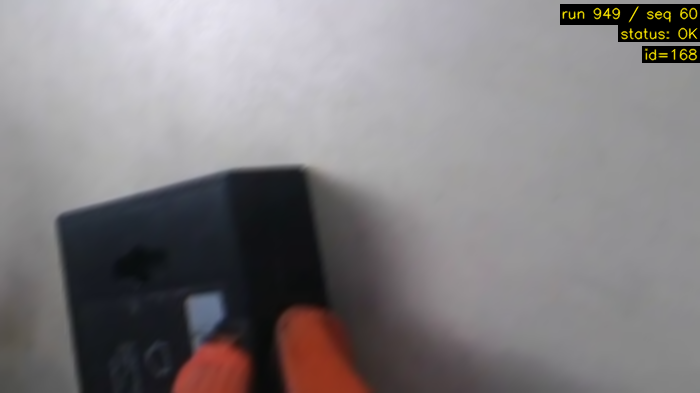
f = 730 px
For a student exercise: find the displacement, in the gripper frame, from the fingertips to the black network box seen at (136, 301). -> It's 2.4 cm to the left, 0.7 cm up and 1.4 cm forward.
